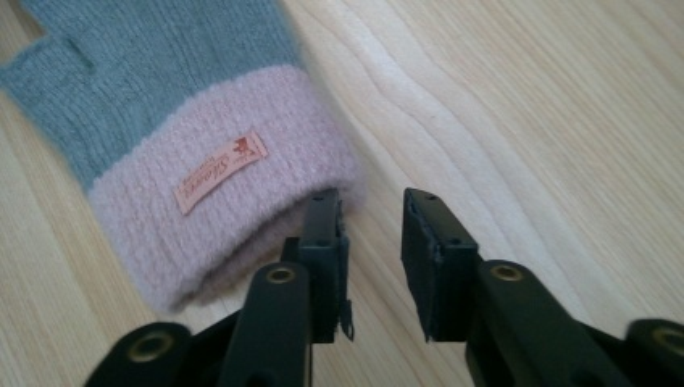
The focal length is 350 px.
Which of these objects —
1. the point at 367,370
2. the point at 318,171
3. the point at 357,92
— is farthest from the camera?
the point at 357,92

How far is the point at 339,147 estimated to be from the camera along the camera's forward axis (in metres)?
0.109

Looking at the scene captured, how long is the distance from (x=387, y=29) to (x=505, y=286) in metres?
0.129

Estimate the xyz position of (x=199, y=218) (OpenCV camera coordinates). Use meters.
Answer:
(-0.042, 0.007, 0.103)

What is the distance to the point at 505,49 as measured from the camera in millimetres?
155

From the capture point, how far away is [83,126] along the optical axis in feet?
0.446

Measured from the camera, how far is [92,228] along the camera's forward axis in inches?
5.54

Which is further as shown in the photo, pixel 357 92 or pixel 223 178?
pixel 357 92

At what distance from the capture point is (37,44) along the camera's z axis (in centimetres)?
14.4

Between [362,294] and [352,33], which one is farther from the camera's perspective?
[352,33]

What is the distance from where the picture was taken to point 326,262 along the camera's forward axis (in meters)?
0.071

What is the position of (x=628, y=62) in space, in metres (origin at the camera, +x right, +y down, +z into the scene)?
(0.127, -0.058, 0.154)

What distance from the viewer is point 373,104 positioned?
0.492 feet

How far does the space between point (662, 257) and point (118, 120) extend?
22.0cm

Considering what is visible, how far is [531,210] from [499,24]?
8.5cm

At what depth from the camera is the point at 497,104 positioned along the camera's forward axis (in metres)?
0.150

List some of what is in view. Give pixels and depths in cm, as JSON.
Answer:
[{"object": "pink cuff", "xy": [226, 200], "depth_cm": 10.2}]

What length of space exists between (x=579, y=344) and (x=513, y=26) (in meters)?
0.150
